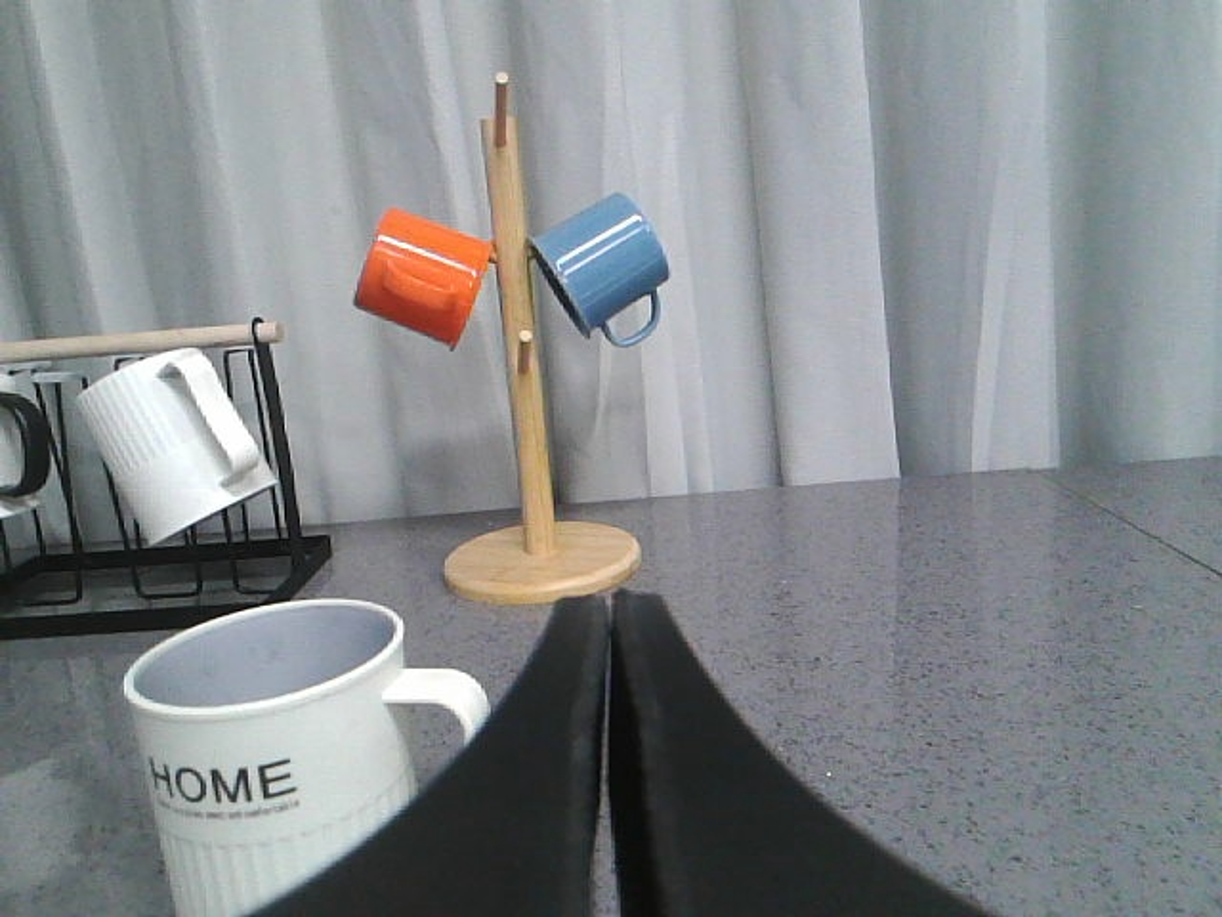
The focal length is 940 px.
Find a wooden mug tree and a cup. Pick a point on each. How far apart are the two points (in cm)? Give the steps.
Wooden mug tree: pixel (545, 558), depth ≈ 64.3 cm
Cup: pixel (270, 734), depth ≈ 26.0 cm
Difference in the image plane ≈ 5.1 cm
Depth difference = 64.3 − 26.0 = 38.3 cm
Total distance = √(difference in the image plane² + depth difference²) = √(5.1² + 38.3²) = 38.6 cm
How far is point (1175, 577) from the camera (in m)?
0.547
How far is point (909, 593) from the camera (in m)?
0.555
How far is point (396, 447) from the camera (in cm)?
82.6
